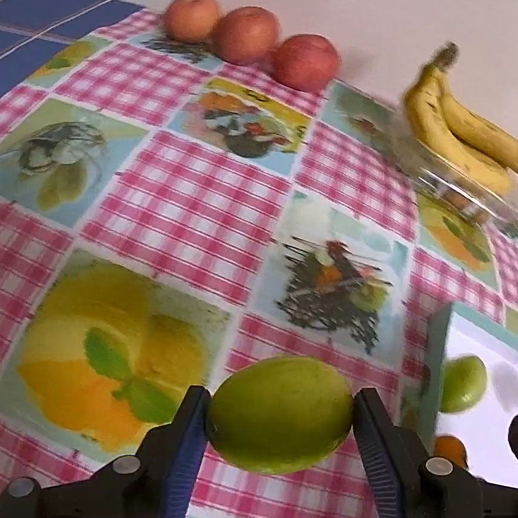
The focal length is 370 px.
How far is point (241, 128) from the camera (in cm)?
30.2
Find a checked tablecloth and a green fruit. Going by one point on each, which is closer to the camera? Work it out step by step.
Checked tablecloth: pixel (174, 198), depth ≈ 25.0 cm
Green fruit: pixel (280, 413), depth ≈ 9.5 cm
Compare the depths: 9.5 < 25.0
Closer: green fruit
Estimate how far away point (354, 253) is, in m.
0.287
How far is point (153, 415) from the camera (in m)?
0.184
